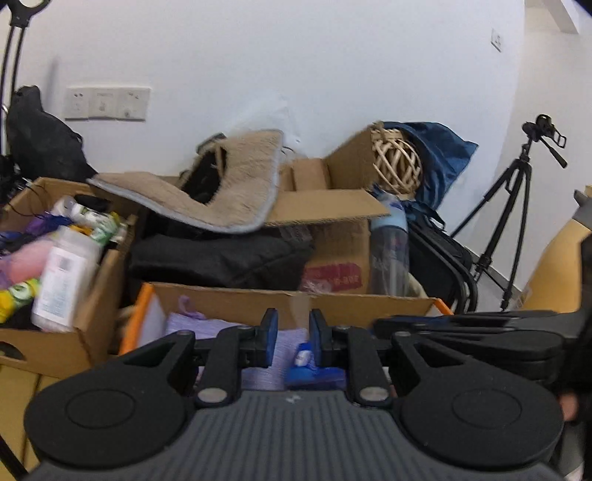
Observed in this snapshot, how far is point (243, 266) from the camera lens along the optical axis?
0.269m

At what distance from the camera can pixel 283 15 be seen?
0.528 m

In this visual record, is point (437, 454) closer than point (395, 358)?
Yes

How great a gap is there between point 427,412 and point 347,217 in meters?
0.302

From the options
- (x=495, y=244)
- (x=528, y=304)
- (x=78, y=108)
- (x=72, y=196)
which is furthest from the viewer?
(x=495, y=244)

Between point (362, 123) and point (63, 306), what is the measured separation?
0.810 meters

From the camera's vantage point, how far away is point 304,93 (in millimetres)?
656

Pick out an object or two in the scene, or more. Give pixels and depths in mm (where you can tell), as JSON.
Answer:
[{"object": "beige mat", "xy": [229, 185], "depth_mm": 388}, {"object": "purple cloth", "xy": [218, 328]}, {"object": "water bottle", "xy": [389, 252]}, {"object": "brown carton", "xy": [333, 207], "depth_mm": 363}, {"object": "tripod", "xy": [518, 207]}, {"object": "blue tissue pack", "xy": [309, 368]}]

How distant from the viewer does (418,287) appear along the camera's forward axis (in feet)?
1.374

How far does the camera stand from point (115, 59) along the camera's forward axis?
1.519 feet

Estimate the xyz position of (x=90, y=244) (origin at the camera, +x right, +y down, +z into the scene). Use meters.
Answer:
(-0.161, -0.002, 0.175)

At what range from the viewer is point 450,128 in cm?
82.7

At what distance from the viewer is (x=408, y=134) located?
652 millimetres

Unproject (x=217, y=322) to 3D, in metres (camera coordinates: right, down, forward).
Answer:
(-0.070, 0.069, 0.240)

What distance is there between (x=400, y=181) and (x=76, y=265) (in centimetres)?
69.5

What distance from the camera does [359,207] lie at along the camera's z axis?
1.193ft

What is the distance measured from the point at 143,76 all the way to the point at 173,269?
57.6 cm
